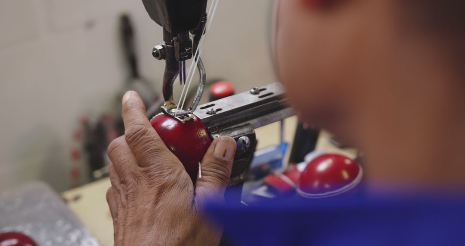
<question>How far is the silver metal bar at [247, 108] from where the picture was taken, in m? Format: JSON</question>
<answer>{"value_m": 0.702}</answer>
